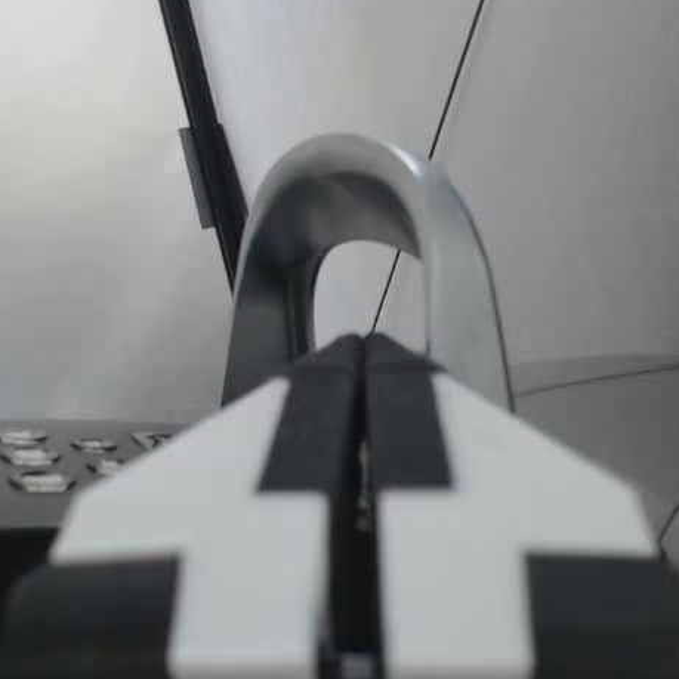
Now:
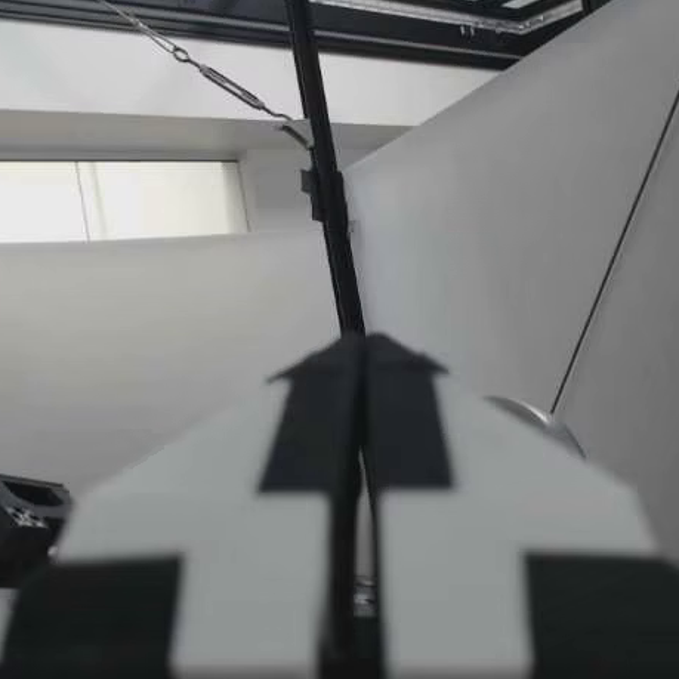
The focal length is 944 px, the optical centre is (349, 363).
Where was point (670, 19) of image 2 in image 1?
out of view
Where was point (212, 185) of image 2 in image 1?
out of view
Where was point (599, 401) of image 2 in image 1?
[483, 151]
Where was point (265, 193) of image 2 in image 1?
out of view
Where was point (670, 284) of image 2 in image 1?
out of view
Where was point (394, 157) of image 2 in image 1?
out of view
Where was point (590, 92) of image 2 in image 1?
out of view
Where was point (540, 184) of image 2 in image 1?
out of view
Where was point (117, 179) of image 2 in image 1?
out of view
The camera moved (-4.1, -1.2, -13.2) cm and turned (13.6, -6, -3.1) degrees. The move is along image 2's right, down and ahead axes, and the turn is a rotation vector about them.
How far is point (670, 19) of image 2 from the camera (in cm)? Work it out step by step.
Same point in image 1: out of view, so can't triangulate
Depth ≈ 53.5 cm
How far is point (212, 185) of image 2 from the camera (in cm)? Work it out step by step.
Same point in image 1: out of view, so can't triangulate
Depth ≈ 309.4 cm
